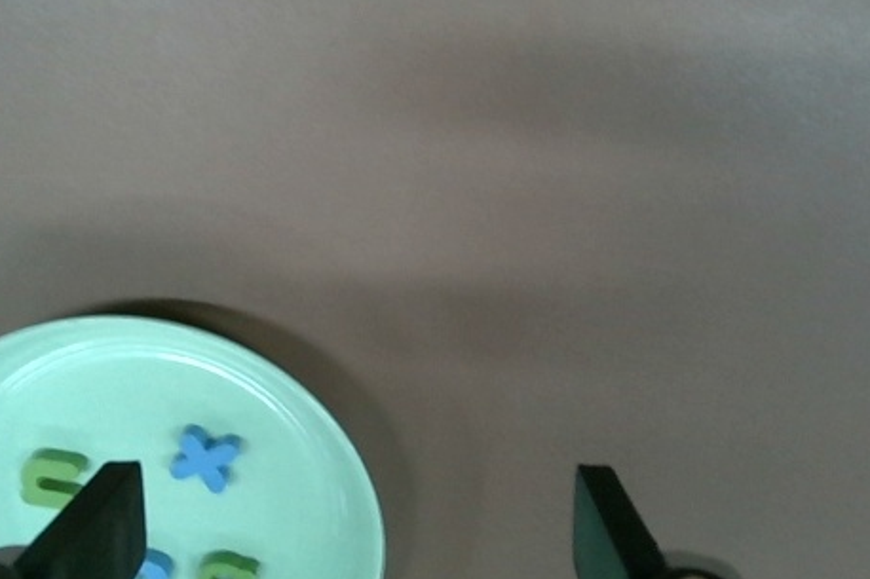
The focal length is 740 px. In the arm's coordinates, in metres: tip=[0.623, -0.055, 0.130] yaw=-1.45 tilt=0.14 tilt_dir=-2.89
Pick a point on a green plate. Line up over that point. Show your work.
Green plate: at (274, 543)
Going straight down, the gripper lands at: (373, 307)
Error right in the picture ≈ -0.047 m
Error up in the picture ≈ -0.107 m
Picture right, in the arm's axes = (cos(yaw), sin(yaw)) = (cos(-1.45), sin(-1.45)) = (0.121, -0.993)
Picture up, in the arm's axes = (-sin(yaw), cos(yaw)) = (0.993, 0.121)
Move = error right × picture right + error up × picture up = -0.047 × (0.121, -0.993) + (-0.107) × (0.993, 0.121) = (-0.112, 0.034) m
New position = tip + move = (0.623, -0.055) + (-0.112, 0.034) = (0.511, -0.021) m
Length of the move = √((-0.112)² + 0.034²) = 0.117 m
Lined up already (within 0.02 m)? 0.117 ≥ 0.02, so no
